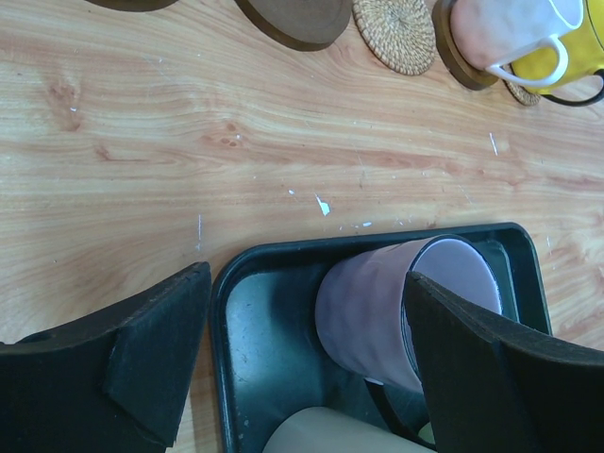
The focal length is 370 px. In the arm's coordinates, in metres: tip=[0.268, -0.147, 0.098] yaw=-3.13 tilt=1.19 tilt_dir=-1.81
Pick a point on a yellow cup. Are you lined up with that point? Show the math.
Yellow cup: at (583, 42)
Going straight down, the gripper lands at: (232, 288)
Error right in the image: about 0.327 m
Error up in the image: about 0.265 m
Image right, in the arm's axes = (cos(yaw), sin(yaw)) = (cos(-3.13), sin(-3.13)) = (-1.000, -0.012)
Image up, in the arm's axes = (-sin(yaw), cos(yaw)) = (0.012, -1.000)
Move = error right * image right + error up * image up = 0.327 * (-1.000, -0.012) + 0.265 * (0.012, -1.000) = (-0.324, -0.269) m
New position = tip + move = (0.268, -0.147) + (-0.324, -0.269) = (-0.056, -0.416) m
Distance to move = sqrt((-0.324)^2 + (-0.269)^2) = 0.421 m
Lined up (within 0.02 m)? 0.421 >= 0.02, so no
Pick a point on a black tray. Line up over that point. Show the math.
Black tray: at (276, 372)
Going straight down, the gripper lands at: (232, 288)
Error right in the image: about 0.033 m
Error up in the image: about -0.049 m
Image right, in the arm's axes = (cos(yaw), sin(yaw)) = (cos(-3.13), sin(-3.13)) = (-1.000, -0.012)
Image up, in the arm's axes = (-sin(yaw), cos(yaw)) = (0.012, -1.000)
Move = error right * image right + error up * image up = 0.033 * (-1.000, -0.012) + (-0.049) * (0.012, -1.000) = (-0.034, 0.049) m
New position = tip + move = (0.268, -0.147) + (-0.034, 0.049) = (0.234, -0.098) m
Distance to move = sqrt((-0.034)^2 + 0.049^2) = 0.060 m
Already lined up (within 0.02 m)? 0.060 >= 0.02, so no
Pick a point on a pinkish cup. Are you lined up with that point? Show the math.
Pinkish cup: at (363, 330)
Going straight down, the gripper lands at: (232, 288)
Error right in the image: about 0.058 m
Error up in the image: about -0.023 m
Image right, in the arm's axes = (cos(yaw), sin(yaw)) = (cos(-3.13), sin(-3.13)) = (-1.000, -0.012)
Image up, in the arm's axes = (-sin(yaw), cos(yaw)) = (0.012, -1.000)
Move = error right * image right + error up * image up = 0.058 * (-1.000, -0.012) + (-0.023) * (0.012, -1.000) = (-0.058, 0.022) m
New position = tip + move = (0.268, -0.147) + (-0.058, 0.022) = (0.210, -0.125) m
Distance to move = sqrt((-0.058)^2 + 0.022^2) = 0.062 m
Lined up (within 0.02 m)? 0.062 >= 0.02, so no
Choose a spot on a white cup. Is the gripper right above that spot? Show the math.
White cup: at (495, 32)
Going straight down, the gripper lands at: (232, 288)
Error right in the image: about 0.221 m
Error up in the image: about 0.249 m
Image right, in the arm's axes = (cos(yaw), sin(yaw)) = (cos(-3.13), sin(-3.13)) = (-1.000, -0.012)
Image up, in the arm's axes = (-sin(yaw), cos(yaw)) = (0.012, -1.000)
Move = error right * image right + error up * image up = 0.221 * (-1.000, -0.012) + 0.249 * (0.012, -1.000) = (-0.218, -0.252) m
New position = tip + move = (0.268, -0.147) + (-0.218, -0.252) = (0.050, -0.399) m
Distance to move = sqrt((-0.218)^2 + (-0.252)^2) = 0.333 m
Lined up (within 0.02 m)? 0.333 >= 0.02, so no
